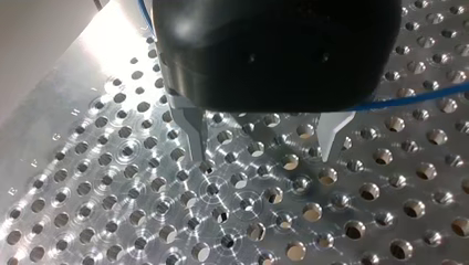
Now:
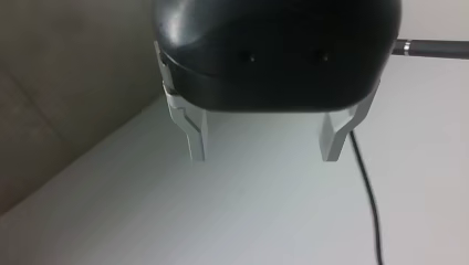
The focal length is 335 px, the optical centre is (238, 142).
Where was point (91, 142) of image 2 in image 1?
out of view
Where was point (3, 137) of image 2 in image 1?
out of view
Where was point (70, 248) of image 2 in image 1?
out of view
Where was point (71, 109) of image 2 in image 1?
out of view
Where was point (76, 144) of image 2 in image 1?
out of view
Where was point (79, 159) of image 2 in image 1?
out of view
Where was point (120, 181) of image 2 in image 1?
out of view
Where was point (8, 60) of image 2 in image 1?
out of view
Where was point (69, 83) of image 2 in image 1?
out of view
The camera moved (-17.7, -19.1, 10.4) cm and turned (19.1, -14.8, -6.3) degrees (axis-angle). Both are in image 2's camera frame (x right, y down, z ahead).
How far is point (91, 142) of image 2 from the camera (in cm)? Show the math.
In image 1: out of view, so can't triangulate
Depth by eye ~ 210.0 cm
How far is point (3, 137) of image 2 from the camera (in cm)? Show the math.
In image 1: out of view, so can't triangulate
Depth by eye ~ 176.5 cm
